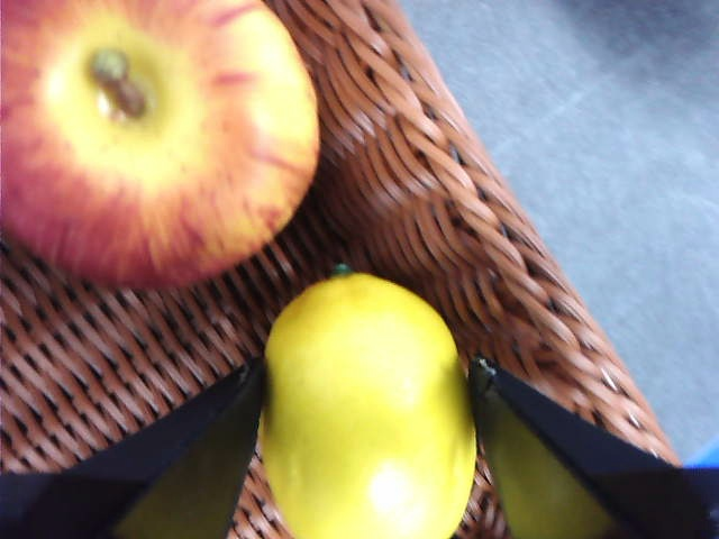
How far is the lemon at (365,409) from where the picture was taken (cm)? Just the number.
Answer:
10.8
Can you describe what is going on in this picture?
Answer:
A gripper is reaching into a brown woven basket, with its two dark fingers on either side of a yellow lemon. A red and yellow apple also sits in the basket. A plain grey surface is visible outside the basket.
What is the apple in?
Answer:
The apple is in a brown woven basket.
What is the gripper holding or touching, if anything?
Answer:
A yellow lemon
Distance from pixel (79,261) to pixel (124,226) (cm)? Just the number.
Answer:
1.3
